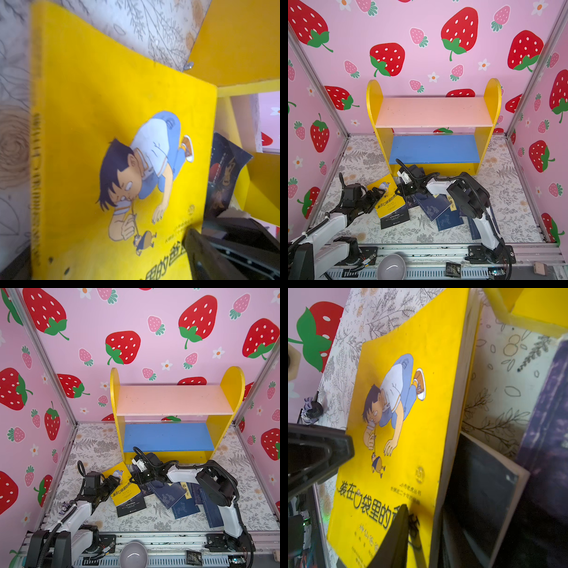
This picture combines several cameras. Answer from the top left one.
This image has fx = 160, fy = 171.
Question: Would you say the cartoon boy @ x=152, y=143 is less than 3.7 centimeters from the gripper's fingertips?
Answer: no

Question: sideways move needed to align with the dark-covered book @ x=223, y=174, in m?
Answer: 0.165 to the right

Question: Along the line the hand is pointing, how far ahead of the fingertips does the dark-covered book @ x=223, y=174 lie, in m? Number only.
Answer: 0.140

